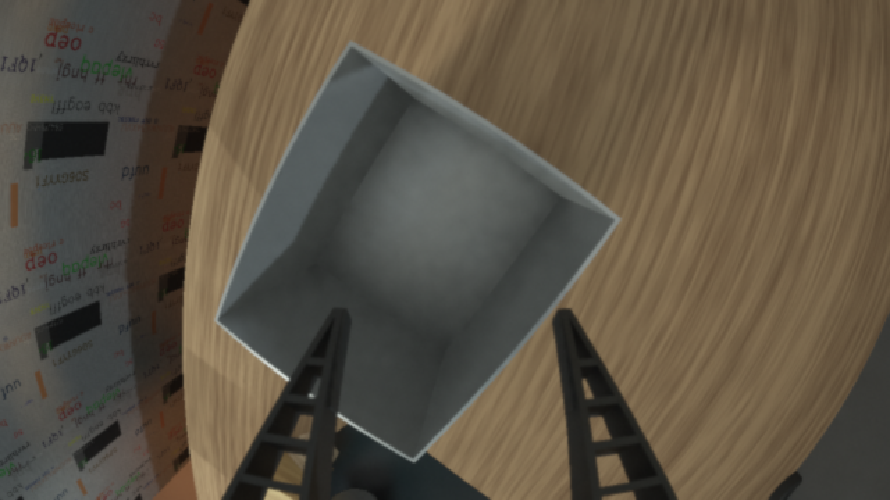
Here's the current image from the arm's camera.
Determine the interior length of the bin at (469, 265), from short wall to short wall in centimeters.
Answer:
14.4
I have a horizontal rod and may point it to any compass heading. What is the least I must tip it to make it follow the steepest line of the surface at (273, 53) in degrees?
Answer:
0
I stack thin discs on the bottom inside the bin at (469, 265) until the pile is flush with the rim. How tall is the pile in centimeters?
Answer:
11.8
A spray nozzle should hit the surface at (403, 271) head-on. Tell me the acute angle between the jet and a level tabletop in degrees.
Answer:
90
